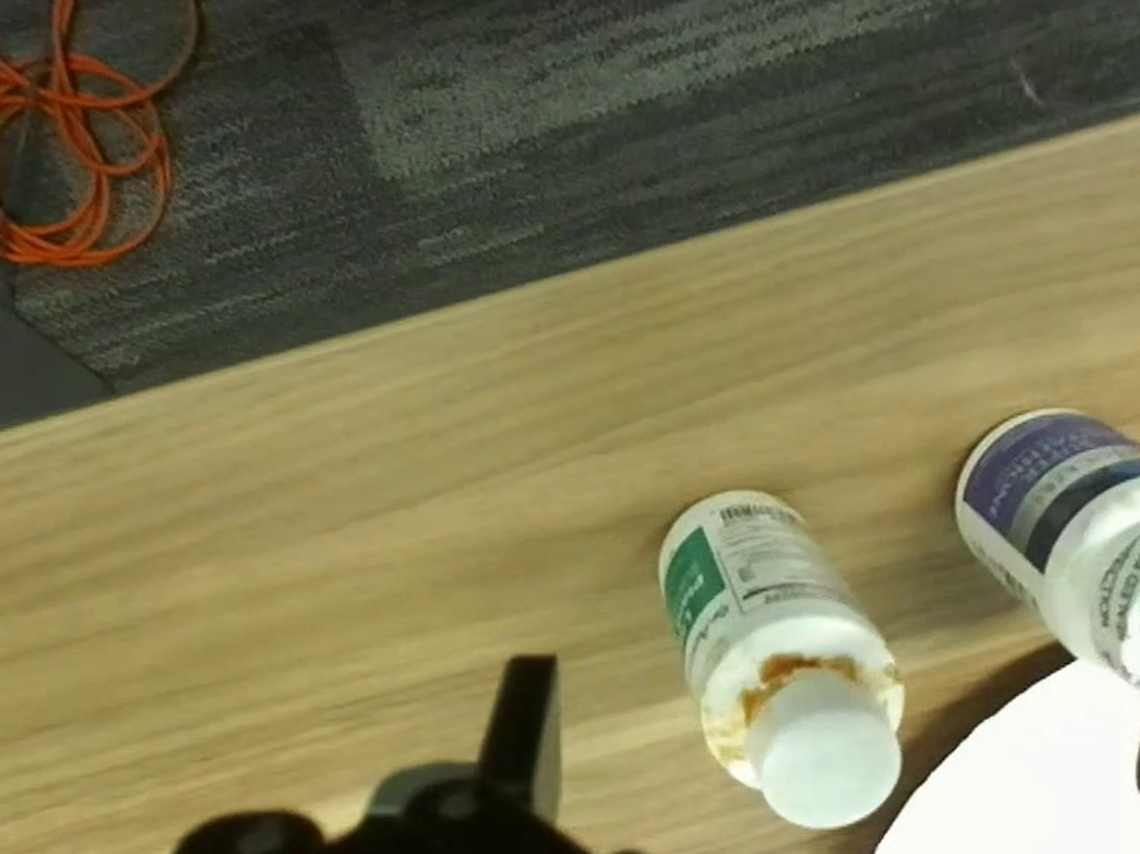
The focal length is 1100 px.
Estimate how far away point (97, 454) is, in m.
0.260
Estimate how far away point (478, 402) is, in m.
0.265
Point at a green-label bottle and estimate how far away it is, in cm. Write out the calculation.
Position in the image: (771, 644)
Opposite edges: (690, 690), (876, 628)
Size in pixels = √((876 - 690)² + (690 - 628)²) = 196 px
True size ≈ 3.9 cm
Distance from the camera = focal length × true size / size in pixels = 1100 × 3.9 / 196 = 21.9 cm
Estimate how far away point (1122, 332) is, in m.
0.275
